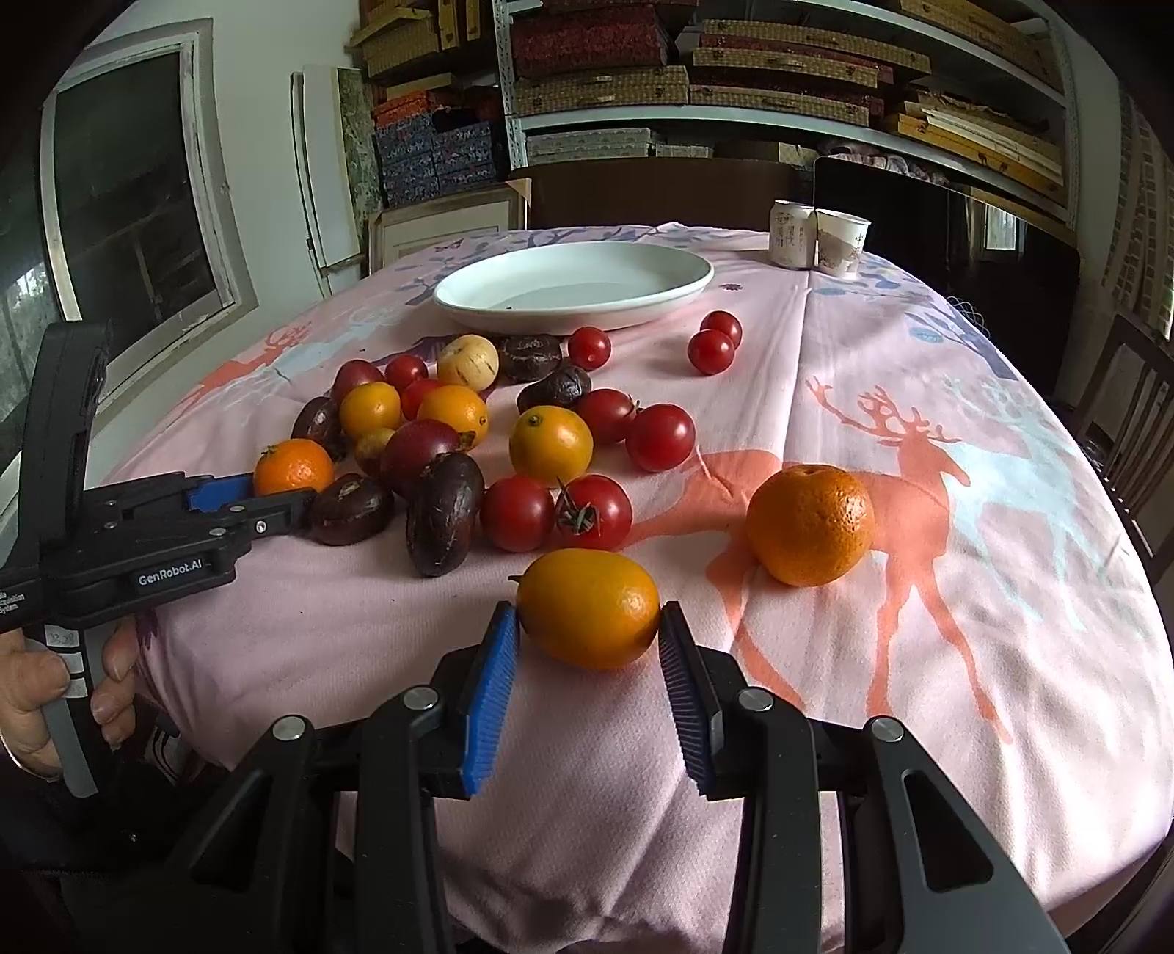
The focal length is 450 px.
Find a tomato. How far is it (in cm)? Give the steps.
Pixel: (662, 435)
Edges: (626, 449), (693, 425)
Span in the image = √((693 − 626)² + (449 − 425)²) = 71 px
Actual span ≈ 3.2 cm
Distance from the camera = focal length × actual span / span in the image = 450 × 3.2 / 71 = 20.3 cm
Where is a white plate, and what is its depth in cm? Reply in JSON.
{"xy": [548, 289], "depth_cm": 42.9}
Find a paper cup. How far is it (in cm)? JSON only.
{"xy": [841, 233], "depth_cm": 42.5}
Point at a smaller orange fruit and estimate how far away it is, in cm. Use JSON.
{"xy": [291, 465], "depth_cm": 18.5}
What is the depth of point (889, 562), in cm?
15.1
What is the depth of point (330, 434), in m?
0.223
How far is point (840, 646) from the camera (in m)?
0.127
